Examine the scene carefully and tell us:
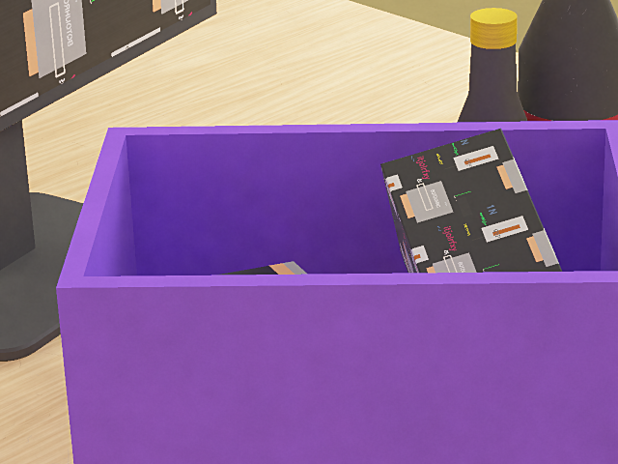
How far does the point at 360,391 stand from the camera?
0.99 metres

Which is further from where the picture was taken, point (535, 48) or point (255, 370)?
point (535, 48)

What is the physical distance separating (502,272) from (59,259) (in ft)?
1.79

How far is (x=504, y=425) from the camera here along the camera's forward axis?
99.3cm

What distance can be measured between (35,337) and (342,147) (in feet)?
1.08

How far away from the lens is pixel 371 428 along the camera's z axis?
1.00 meters

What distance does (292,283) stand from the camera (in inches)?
37.95

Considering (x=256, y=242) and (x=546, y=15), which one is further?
(x=546, y=15)

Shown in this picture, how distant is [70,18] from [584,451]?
1.988 ft

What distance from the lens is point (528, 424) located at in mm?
993

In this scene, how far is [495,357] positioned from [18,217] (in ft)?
1.88

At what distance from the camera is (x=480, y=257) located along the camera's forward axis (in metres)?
1.01

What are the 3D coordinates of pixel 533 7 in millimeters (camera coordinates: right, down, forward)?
(505, -505, 4412)

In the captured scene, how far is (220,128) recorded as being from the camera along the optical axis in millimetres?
1141

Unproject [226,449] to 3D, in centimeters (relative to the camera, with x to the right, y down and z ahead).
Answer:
(-4.2, 11.2, 100.6)

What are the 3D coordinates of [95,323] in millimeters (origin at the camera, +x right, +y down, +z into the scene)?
(-106, 45, 976)

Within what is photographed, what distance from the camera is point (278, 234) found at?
45.69 inches

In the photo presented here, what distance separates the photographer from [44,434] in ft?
4.14

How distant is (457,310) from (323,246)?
0.690 feet

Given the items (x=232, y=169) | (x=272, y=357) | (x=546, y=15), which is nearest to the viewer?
(x=272, y=357)

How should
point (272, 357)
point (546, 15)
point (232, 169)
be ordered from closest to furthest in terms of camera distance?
1. point (272, 357)
2. point (232, 169)
3. point (546, 15)

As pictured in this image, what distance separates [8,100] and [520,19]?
3.04 meters

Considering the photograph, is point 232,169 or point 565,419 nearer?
point 565,419
